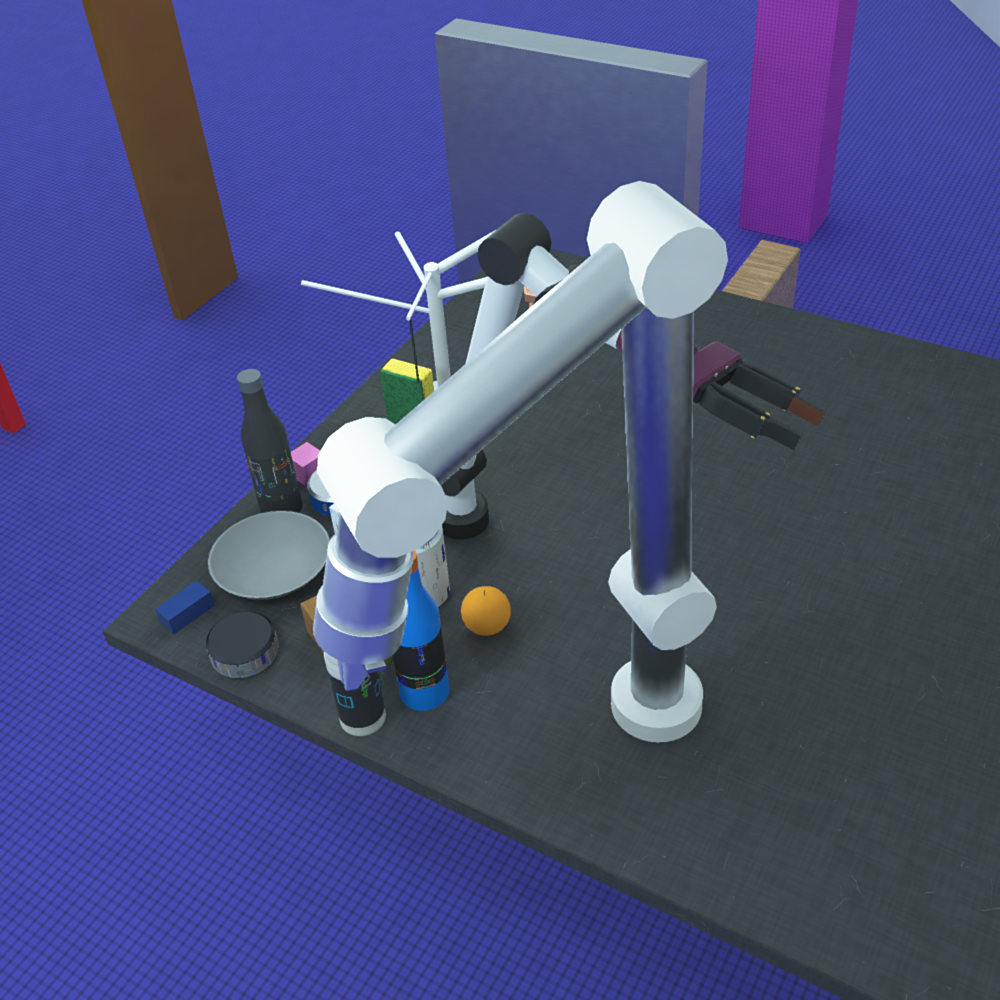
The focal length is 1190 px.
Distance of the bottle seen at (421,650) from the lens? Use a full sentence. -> Relative to the camera, the bottle seen at (421,650) sits at a depth of 4.4 ft.
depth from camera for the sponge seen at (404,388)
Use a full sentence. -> The z-distance from the camera to the sponge seen at (404,388) is 5.4 ft.
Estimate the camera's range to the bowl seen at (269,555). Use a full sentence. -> The bowl seen at (269,555) appears at a camera distance of 5.3 ft.
